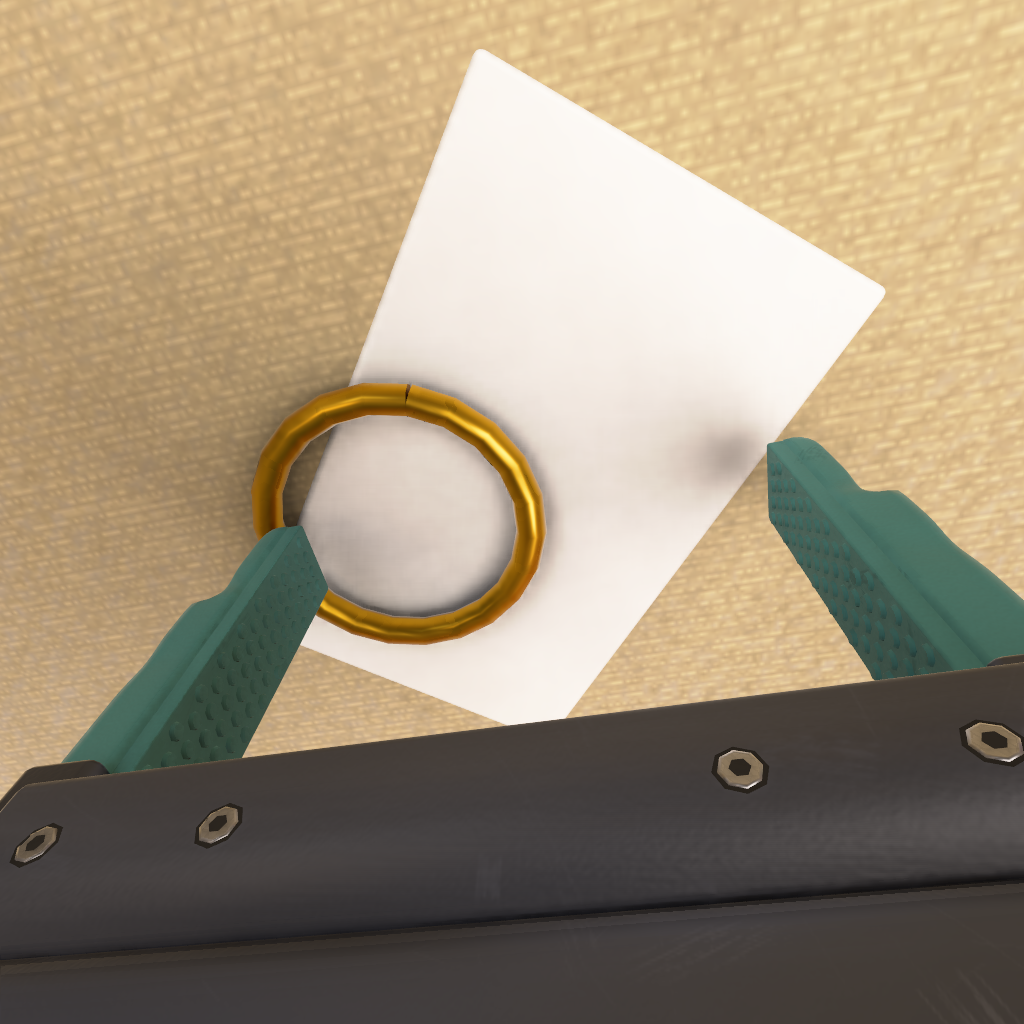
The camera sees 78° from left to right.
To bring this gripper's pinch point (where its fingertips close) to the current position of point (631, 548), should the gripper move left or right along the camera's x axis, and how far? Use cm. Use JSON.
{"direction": "right", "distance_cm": 2.8}

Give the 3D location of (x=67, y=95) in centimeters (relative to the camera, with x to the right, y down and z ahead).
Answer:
(-9.0, -8.4, 12.7)

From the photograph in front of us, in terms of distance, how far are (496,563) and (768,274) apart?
0.097 meters

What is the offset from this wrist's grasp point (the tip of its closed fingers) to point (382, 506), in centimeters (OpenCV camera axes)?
(-3.9, -0.4, 1.5)

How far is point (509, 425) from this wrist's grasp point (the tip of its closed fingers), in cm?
2.4

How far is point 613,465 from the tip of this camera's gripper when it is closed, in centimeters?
2.6

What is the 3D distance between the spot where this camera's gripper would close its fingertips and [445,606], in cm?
4.6

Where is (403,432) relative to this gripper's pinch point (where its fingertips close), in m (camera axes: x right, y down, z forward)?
(-0.032, -0.022, 0.004)

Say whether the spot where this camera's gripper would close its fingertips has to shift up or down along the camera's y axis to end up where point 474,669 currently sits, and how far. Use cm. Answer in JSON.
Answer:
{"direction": "down", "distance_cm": 4.6}

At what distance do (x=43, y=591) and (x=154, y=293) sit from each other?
10.3cm

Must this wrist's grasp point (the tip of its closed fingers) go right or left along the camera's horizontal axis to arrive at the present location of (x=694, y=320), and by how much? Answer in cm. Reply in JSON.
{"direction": "right", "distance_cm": 3.7}

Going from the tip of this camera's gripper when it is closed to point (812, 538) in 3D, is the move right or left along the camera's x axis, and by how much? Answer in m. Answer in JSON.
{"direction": "right", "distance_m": 0.052}

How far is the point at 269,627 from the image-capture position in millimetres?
132

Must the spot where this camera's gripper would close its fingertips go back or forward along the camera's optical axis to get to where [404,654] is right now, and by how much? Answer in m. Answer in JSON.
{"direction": "forward", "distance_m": 0.039}

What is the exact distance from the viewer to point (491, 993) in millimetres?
44

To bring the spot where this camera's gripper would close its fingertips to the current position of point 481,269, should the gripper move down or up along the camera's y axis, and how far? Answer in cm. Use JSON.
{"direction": "up", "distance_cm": 5.5}

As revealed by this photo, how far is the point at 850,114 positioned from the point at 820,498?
7.6 cm

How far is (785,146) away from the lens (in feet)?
0.412

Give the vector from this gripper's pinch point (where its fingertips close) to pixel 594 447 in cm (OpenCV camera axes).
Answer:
(1.6, -1.8, 0.4)

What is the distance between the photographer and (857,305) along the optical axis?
138 mm
